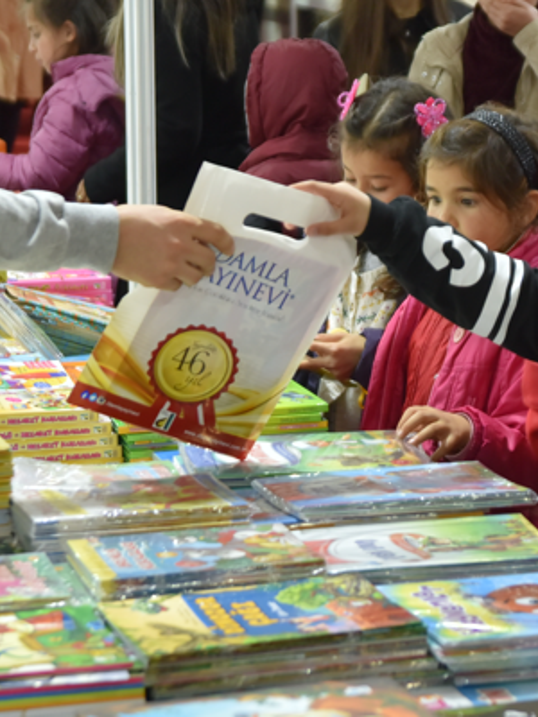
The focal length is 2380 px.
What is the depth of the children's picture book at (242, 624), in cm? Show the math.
Opposite edges: (126, 638), (402, 608)
Actual size ≈ 28.9 cm
Apparent size = √((402 - 126)² + (638 - 608)²) = 278 px
Depth = focal length × actual size / apparent size = 2380 × 28.9 / 278 = 247.4 cm
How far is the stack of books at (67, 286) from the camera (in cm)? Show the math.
Opposite edges: (8, 271), (113, 294)
Actual size ≈ 18.4 cm
Apparent size = √((113 - 8)² + (294 - 271)²) = 107 px
Depth = focal length × actual size / apparent size = 2380 × 18.4 / 107 = 409.3 cm
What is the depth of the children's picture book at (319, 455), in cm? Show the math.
Opposite edges: (185, 468), (422, 449)
Actual size ≈ 30.2 cm
Apparent size = √((422 - 185)² + (468 - 449)²) = 238 px
Depth = focal length × actual size / apparent size = 2380 × 30.2 / 238 = 302.0 cm
